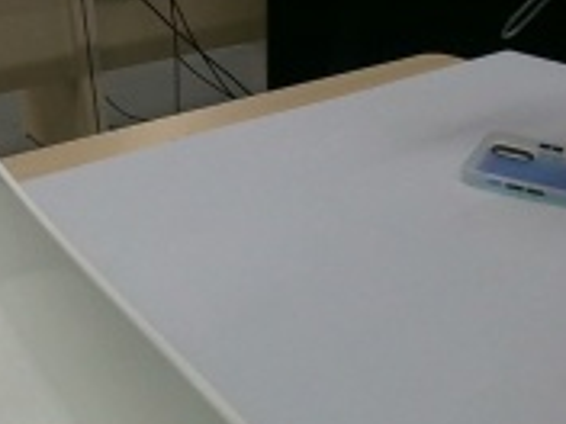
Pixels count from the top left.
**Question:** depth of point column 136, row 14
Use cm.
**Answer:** Around 144 cm

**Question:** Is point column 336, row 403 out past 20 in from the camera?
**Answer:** No

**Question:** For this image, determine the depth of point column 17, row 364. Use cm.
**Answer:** Around 35 cm

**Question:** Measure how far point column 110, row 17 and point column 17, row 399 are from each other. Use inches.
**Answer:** Around 47 in

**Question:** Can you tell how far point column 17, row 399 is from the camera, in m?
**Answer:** Around 0.33 m

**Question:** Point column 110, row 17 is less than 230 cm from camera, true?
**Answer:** Yes

